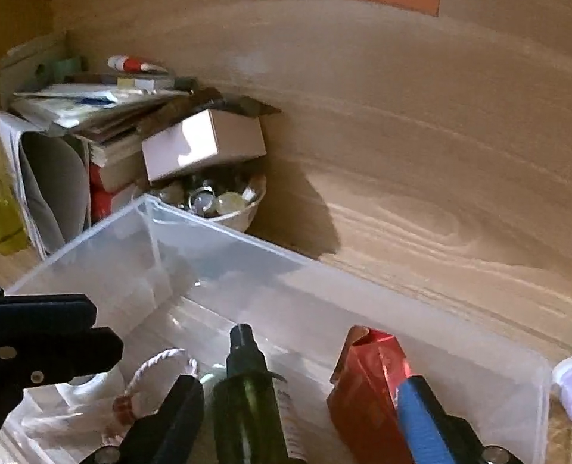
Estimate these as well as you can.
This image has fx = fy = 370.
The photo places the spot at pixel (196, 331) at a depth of 24.0 centimetres.
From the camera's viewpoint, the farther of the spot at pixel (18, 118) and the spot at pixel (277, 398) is the spot at pixel (18, 118).
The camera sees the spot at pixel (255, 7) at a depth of 25.8 centimetres.
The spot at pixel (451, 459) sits 6.6 centimetres from the camera.
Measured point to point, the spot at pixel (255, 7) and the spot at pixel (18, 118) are 22.1 centimetres apart.
